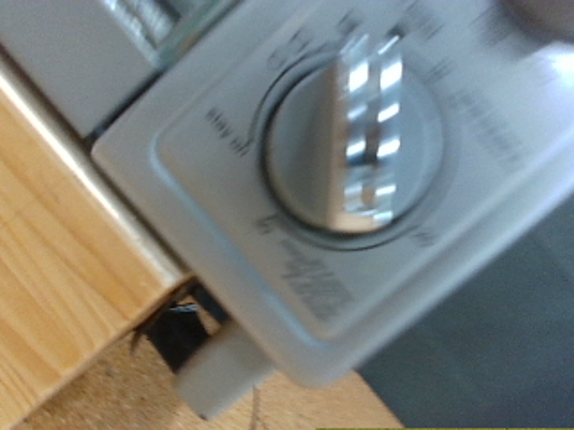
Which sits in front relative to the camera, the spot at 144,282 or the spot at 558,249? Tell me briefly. Looks like the spot at 144,282.
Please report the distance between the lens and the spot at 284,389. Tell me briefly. I'd say 0.328 m.
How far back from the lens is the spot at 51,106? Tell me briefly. I'd estimate 0.124 m.
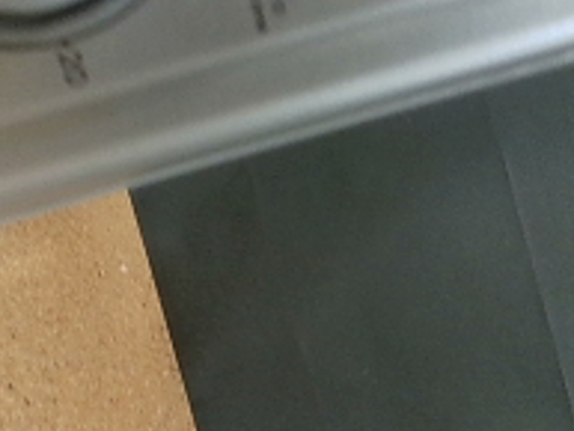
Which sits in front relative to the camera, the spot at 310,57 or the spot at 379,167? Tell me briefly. Looks like the spot at 310,57.
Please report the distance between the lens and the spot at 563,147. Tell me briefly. I'd say 0.450 m.
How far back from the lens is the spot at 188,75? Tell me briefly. I'd estimate 0.110 m.
